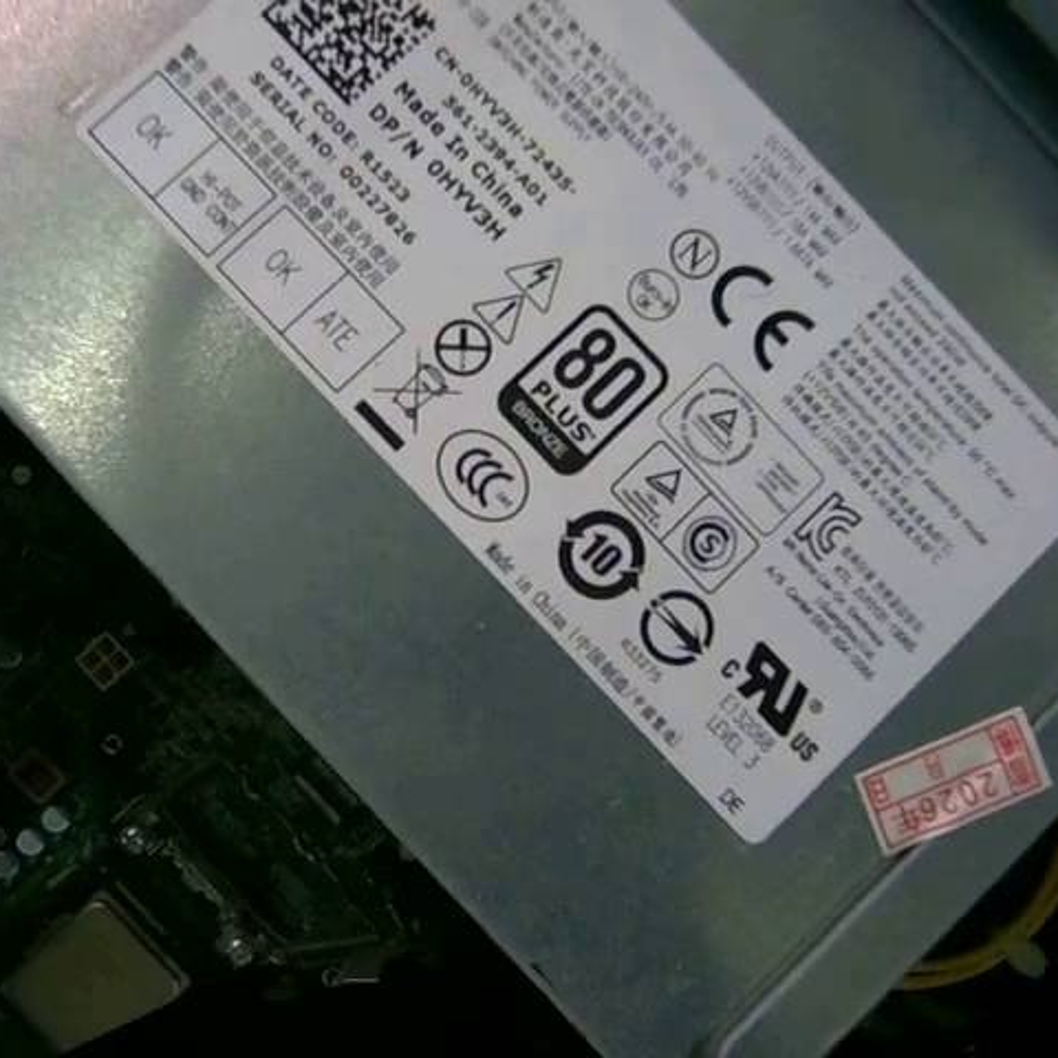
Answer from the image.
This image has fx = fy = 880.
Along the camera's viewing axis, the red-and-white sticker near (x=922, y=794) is 7 cm out.
